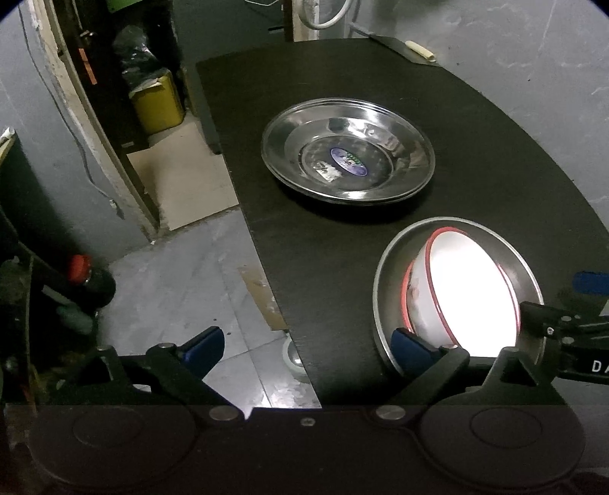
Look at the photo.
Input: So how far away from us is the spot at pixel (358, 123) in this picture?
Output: About 281 millimetres.
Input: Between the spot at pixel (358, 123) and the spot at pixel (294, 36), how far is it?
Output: About 708 millimetres.
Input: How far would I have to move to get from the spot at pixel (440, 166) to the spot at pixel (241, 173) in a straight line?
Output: About 212 millimetres.
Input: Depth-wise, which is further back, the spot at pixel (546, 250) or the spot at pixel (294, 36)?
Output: The spot at pixel (294, 36).
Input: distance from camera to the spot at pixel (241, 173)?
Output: About 265 millimetres.
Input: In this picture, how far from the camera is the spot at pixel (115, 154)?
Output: About 761 millimetres.
